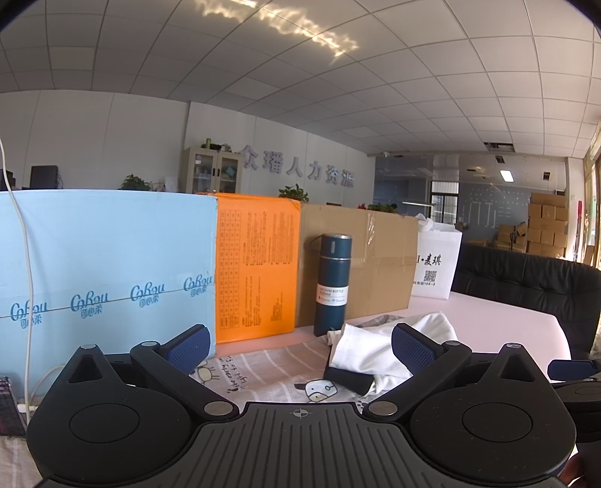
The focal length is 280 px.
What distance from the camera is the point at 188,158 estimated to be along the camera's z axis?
348.3 cm

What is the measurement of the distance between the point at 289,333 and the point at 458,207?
22.130ft

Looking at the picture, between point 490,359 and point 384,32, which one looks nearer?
point 490,359

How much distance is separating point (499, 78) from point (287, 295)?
122.74 inches

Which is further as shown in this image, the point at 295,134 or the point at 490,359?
the point at 295,134

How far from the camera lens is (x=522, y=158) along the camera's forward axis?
3797mm

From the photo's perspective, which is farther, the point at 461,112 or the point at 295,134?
the point at 295,134

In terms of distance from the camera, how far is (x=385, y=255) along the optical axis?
0.743 metres

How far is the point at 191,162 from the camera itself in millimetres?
3485

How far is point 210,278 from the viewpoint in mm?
437

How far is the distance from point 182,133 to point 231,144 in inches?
32.64

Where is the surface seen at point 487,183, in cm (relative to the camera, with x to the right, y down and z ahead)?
(442.8, -180.9, 548.0)

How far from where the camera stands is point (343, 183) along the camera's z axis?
5892mm

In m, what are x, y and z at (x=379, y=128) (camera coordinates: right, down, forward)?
(1.344, -2.263, 4.387)

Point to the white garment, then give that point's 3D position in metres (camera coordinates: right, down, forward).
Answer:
(372, 349), at (0.117, 0.152, 0.443)

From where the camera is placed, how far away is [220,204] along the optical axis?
1.586 ft

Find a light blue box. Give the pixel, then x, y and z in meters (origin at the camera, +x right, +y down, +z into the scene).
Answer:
(101, 278), at (-0.252, 0.025, 0.287)

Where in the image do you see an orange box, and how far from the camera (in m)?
(255, 270), 0.545 m

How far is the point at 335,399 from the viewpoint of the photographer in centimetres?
36.2

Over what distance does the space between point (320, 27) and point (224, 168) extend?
2465mm
